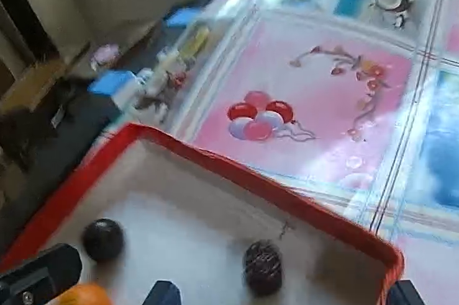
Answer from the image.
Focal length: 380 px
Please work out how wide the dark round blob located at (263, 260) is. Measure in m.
0.018 m
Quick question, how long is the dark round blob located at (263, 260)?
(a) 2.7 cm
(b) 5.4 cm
(a) 2.7 cm
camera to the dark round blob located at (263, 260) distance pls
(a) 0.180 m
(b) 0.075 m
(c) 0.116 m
(a) 0.180 m
